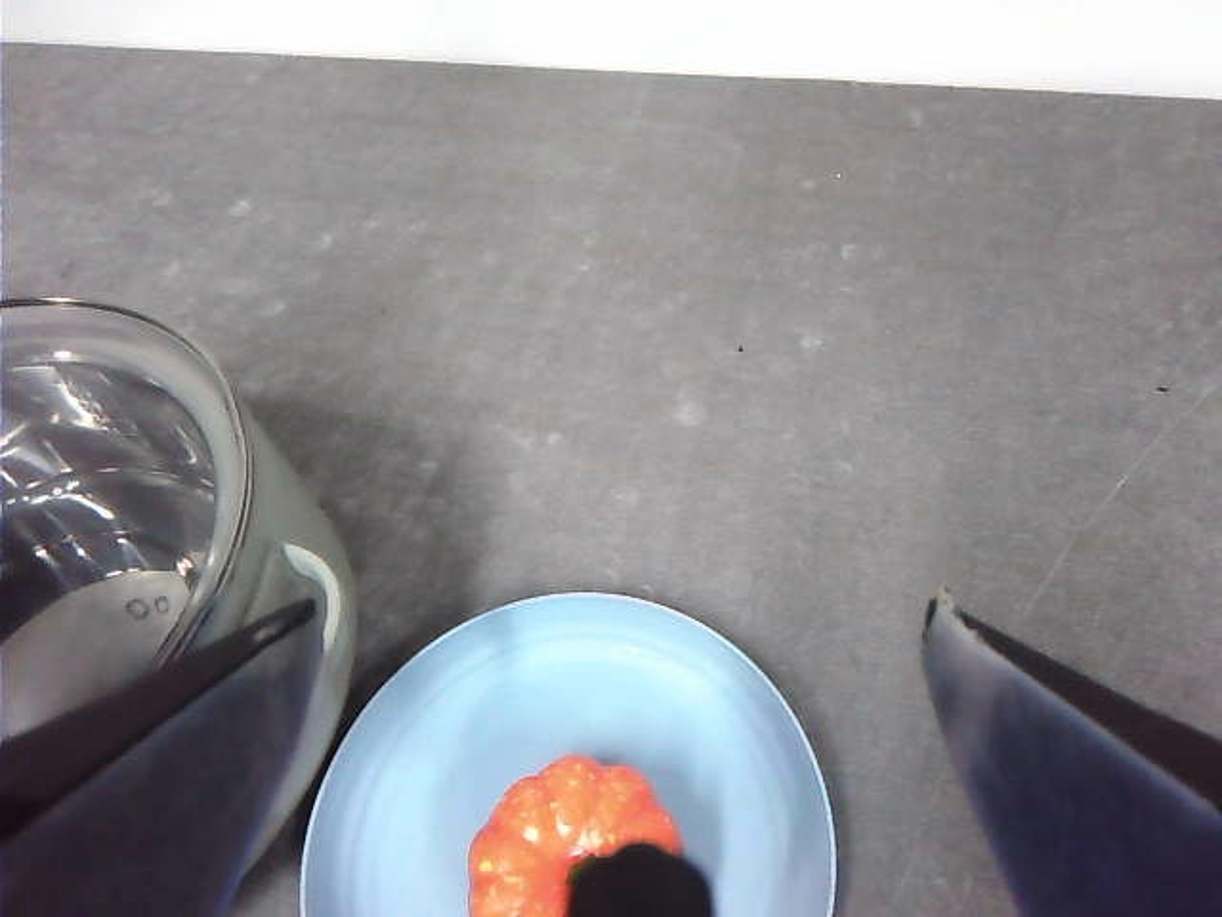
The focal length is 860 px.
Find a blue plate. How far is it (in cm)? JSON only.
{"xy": [604, 677], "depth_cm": 38.1}
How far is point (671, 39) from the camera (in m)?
0.663
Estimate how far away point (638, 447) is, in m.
0.461
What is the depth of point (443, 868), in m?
0.342
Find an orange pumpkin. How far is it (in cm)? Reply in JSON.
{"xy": [579, 810], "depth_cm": 29.7}
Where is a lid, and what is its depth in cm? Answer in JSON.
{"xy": [121, 430], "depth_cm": 36.6}
